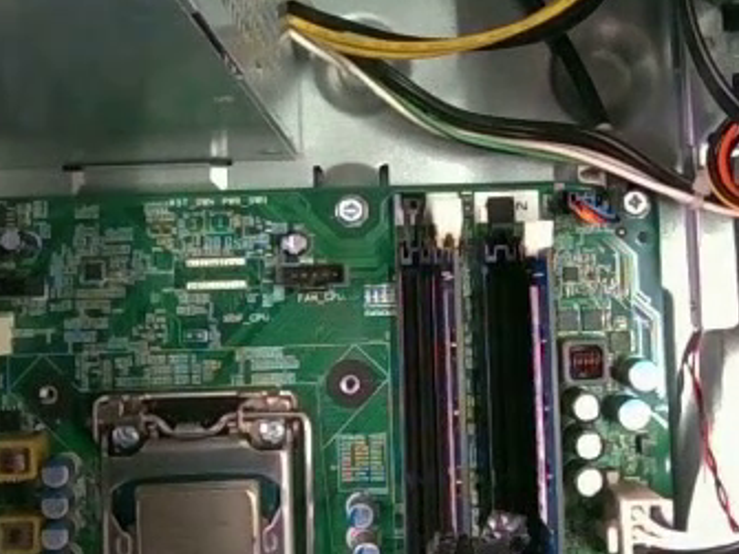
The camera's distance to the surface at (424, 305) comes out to 21.7 centimetres.
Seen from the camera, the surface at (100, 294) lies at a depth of 22.4 centimetres.
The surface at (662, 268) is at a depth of 22.8 centimetres.
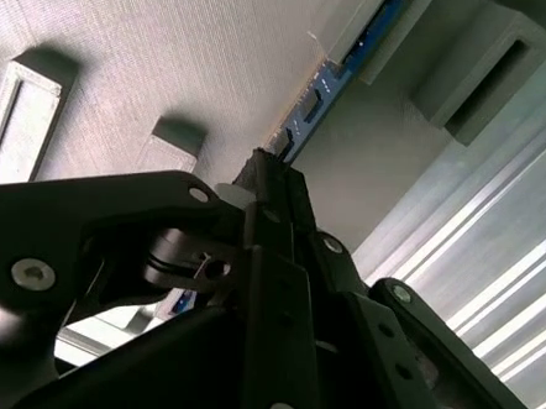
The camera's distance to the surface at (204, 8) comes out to 14.7 centimetres.
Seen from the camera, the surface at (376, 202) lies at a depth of 18.5 centimetres.
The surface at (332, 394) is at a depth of 8.5 centimetres.
